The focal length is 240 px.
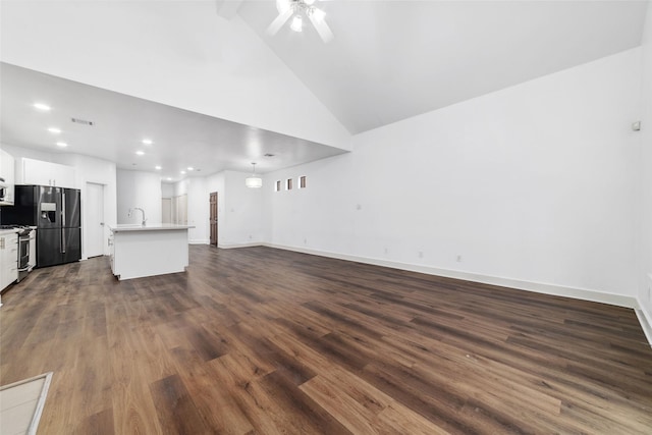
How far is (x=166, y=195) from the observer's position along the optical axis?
39.8 feet

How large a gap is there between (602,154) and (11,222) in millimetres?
10721

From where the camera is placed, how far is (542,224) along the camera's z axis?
3.64 m

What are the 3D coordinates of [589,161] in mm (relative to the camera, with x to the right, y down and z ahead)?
(3688, -785, 3314)

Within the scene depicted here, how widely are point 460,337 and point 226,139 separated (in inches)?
212

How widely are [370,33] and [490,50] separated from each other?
185cm

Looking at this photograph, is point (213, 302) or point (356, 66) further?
point (356, 66)

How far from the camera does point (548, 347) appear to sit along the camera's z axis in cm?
218

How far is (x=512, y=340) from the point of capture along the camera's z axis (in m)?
2.30

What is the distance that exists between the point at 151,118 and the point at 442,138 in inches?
211

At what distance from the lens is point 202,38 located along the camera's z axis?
12.6 ft

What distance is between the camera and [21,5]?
257 centimetres

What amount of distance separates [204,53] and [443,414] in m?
5.33

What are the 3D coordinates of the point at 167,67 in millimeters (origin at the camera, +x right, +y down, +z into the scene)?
(-2377, -2247, 3551)

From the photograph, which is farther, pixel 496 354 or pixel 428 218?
pixel 428 218

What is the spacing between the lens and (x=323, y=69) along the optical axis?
4820 mm

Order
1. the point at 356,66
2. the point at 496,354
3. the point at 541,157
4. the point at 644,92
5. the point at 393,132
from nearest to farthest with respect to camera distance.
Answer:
1. the point at 496,354
2. the point at 644,92
3. the point at 541,157
4. the point at 356,66
5. the point at 393,132

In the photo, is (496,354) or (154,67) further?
(154,67)

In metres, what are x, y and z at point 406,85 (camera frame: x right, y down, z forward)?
(1.53, -2.50, 4.47)

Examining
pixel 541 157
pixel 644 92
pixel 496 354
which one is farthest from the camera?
pixel 541 157

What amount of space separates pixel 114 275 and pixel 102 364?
3.51 meters

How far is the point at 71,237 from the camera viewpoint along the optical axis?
5.90 metres

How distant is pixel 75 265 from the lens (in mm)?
5730
